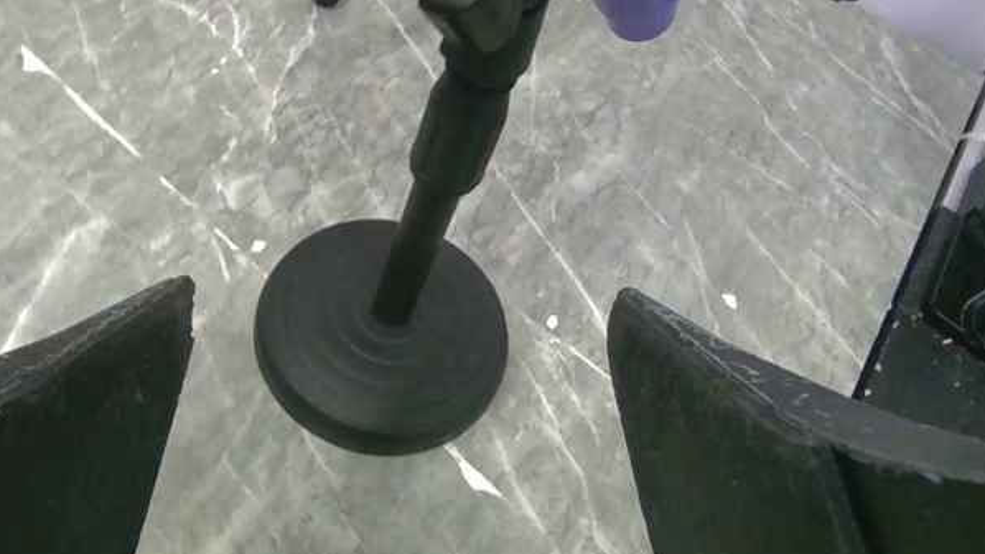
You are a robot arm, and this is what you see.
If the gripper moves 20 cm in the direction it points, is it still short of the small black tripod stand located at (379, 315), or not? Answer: no
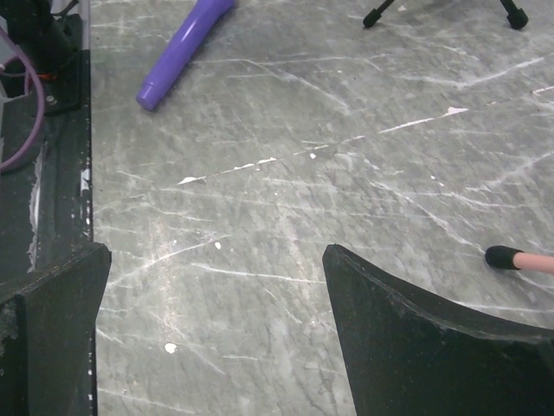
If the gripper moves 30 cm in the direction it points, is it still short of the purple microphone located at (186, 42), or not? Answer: yes
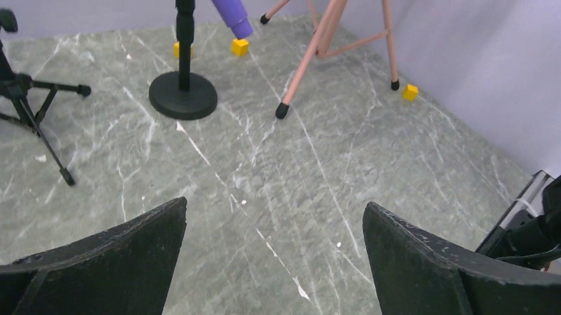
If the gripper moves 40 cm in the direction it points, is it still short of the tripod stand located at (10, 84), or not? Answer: no
